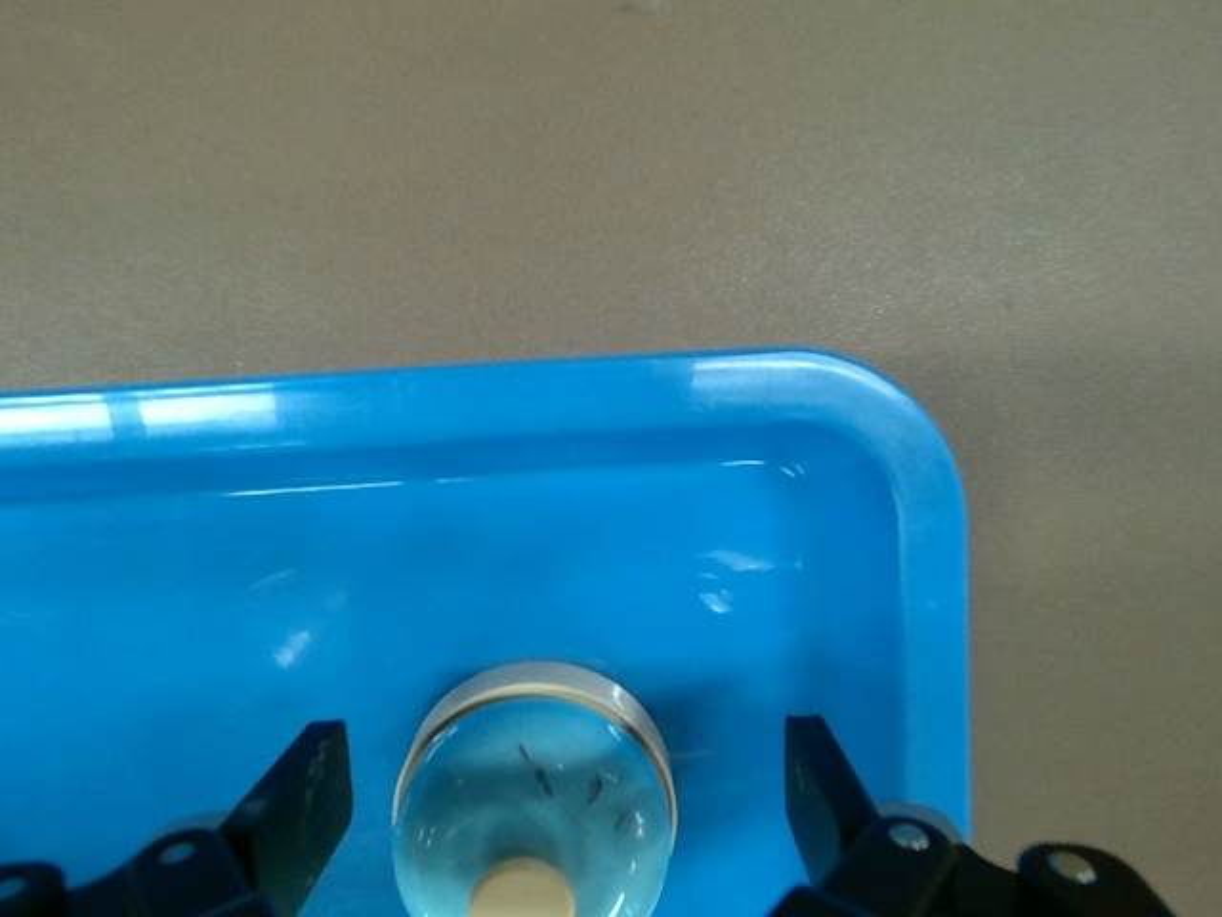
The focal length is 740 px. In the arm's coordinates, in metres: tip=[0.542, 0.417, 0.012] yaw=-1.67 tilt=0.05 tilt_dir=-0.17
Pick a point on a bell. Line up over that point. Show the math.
Bell: at (537, 805)
Spot straight below the gripper: (566, 730)
Error right in the picture ≈ -0.005 m
Error up in the picture ≈ -0.006 m
Picture right, in the arm's axes = (cos(yaw), sin(yaw)) = (cos(-1.67), sin(-1.67)) = (-0.099, -0.995)
Picture up, in the arm's axes = (-sin(yaw), cos(yaw)) = (0.995, -0.099)
Move = error right × picture right + error up × picture up = -0.005 × (-0.099, -0.995) + (-0.006) × (0.995, -0.099) = (-0.005, 0.006) m
Target = tip + move = (0.542, 0.417) + (-0.005, 0.006) = (0.537, 0.423) m
Length of the move = √((-0.005)² + 0.006²) = 0.008 m
Lined up before moving (within 0.02 m)? 0.008 < 0.02, so yes
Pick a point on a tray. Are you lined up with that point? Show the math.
Tray: at (927, 554)
Spot straight below the gripper: (566, 730)
Error right in the picture ≈ 0.073 m
Error up in the picture ≈ 0.041 m
Picture right, in the arm's axes = (cos(yaw), sin(yaw)) = (cos(-1.67), sin(-1.67)) = (-0.099, -0.995)
Picture up, in the arm's axes = (-sin(yaw), cos(yaw)) = (0.995, -0.099)
Move = error right × picture right + error up × picture up = 0.073 × (-0.099, -0.995) + 0.041 × (0.995, -0.099) = (0.034, -0.077) m
Target = tip + move = (0.542, 0.417) + (0.034, -0.077) = (0.576, 0.340) m
Length of the move = √(0.034² + (-0.077)²) = 0.084 m
Lined up (within 0.02 m)? 0.084 ≥ 0.02, so no
